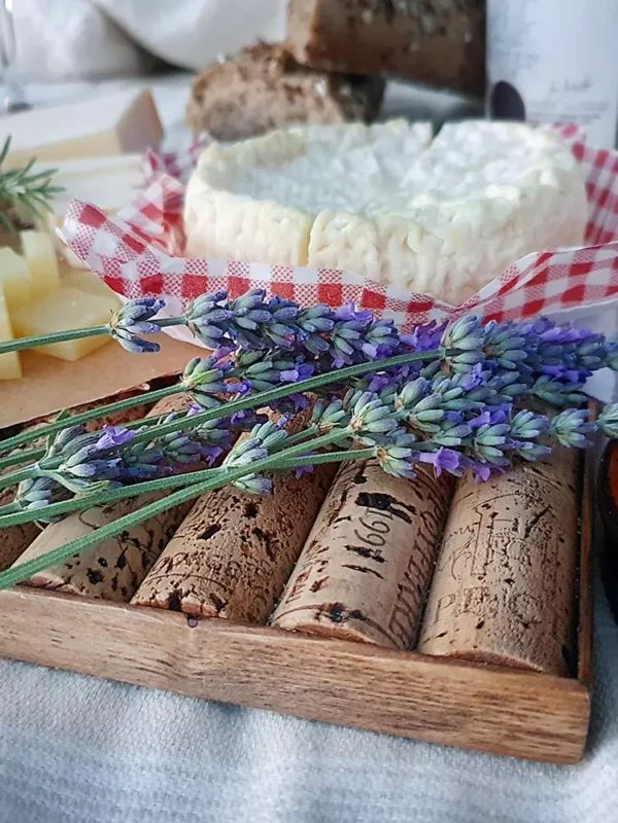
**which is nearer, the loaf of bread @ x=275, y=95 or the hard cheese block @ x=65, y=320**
hard cheese block

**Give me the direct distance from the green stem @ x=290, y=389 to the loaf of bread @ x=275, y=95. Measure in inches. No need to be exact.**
10

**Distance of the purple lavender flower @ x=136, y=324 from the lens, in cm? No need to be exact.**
23

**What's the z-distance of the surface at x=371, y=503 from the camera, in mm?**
243

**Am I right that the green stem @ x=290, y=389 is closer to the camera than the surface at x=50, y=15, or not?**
Yes

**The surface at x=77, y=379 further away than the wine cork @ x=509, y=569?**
Yes

